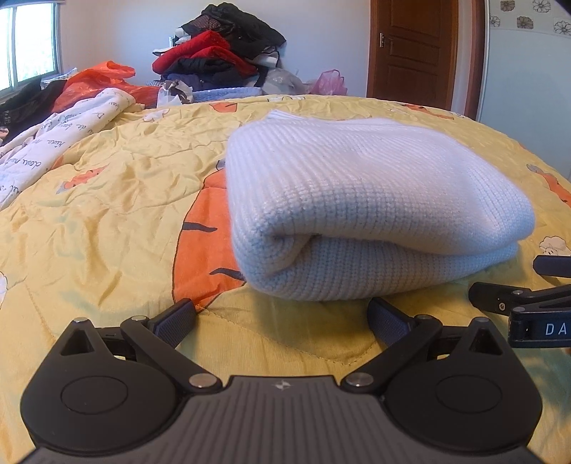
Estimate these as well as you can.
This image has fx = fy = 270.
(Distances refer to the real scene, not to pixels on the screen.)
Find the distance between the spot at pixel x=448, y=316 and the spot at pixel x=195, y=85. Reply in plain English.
Straight-line distance, the spot at pixel x=448, y=316 to the spot at pixel x=195, y=85: 170 cm.
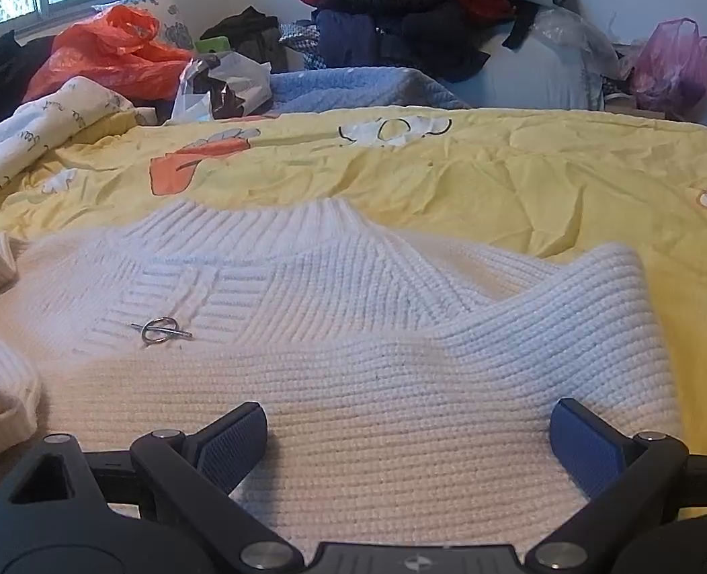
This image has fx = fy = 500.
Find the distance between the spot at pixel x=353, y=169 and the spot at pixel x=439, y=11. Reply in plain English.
Straight-line distance, the spot at pixel x=353, y=169 to the spot at pixel x=439, y=11: 122 cm.
